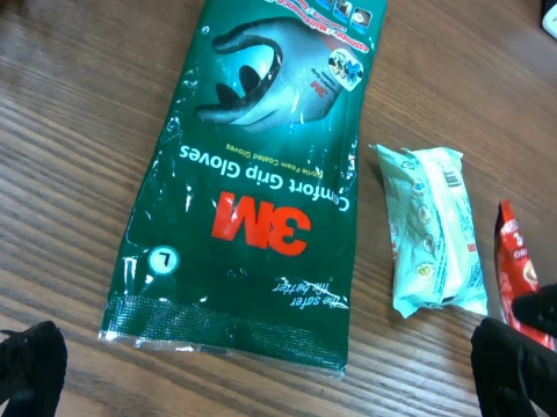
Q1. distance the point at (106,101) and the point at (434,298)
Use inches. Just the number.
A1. 9.5

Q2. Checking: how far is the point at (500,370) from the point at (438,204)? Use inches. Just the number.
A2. 7.3

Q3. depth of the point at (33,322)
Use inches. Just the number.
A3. 7.2

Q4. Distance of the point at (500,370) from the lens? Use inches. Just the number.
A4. 3.1

